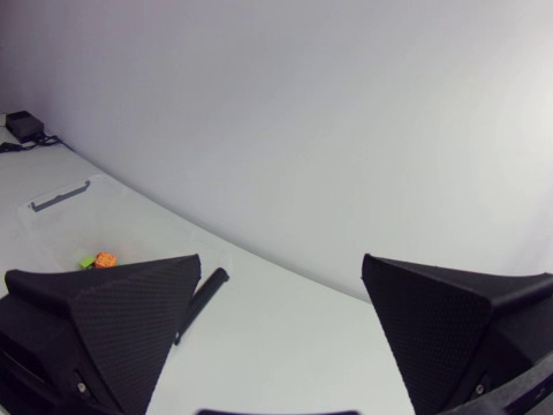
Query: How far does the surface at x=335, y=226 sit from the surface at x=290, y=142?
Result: ~21.1 centimetres
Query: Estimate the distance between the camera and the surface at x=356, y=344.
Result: ~48.5 centimetres
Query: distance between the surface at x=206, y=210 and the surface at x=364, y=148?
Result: ~40.5 centimetres
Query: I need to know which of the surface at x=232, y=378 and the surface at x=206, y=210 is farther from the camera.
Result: the surface at x=206, y=210
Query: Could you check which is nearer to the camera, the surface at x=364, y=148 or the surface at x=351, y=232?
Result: the surface at x=364, y=148
